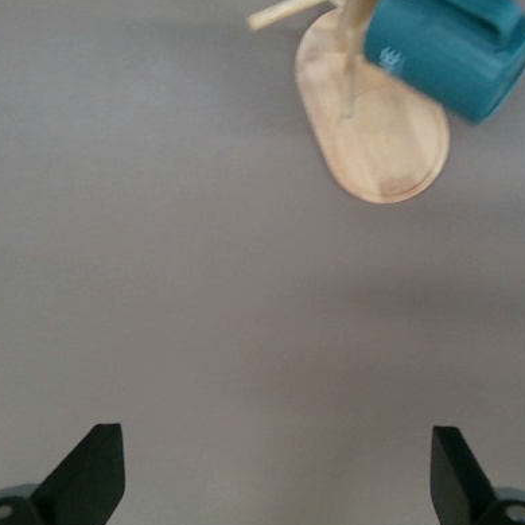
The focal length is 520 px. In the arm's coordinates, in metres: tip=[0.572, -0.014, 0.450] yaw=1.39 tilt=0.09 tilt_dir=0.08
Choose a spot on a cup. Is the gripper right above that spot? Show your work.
Cup: pixel (454, 37)
Spot straight below the gripper: (292, 247)
Gap right in the image ~ 0.109 m
Gap up in the image ~ 0.169 m
Image right, in the arm's axes = (cos(yaw), sin(yaw)) = (cos(1.39), sin(1.39)) = (0.180, 0.984)
Image up, in the arm's axes = (-sin(yaw), cos(yaw)) = (-0.984, 0.180)
Move = gap right * image right + gap up * image up = 0.109 * (0.180, 0.984) + 0.169 * (-0.984, 0.180) = (-0.147, 0.138) m
Goal = tip + move = (0.572, -0.014) + (-0.147, 0.138) = (0.425, 0.124) m
Distance to move = sqrt((-0.147)**2 + 0.138**2) = 0.202 m
Lined up (within 0.02 m)? 0.202 >= 0.02, so no
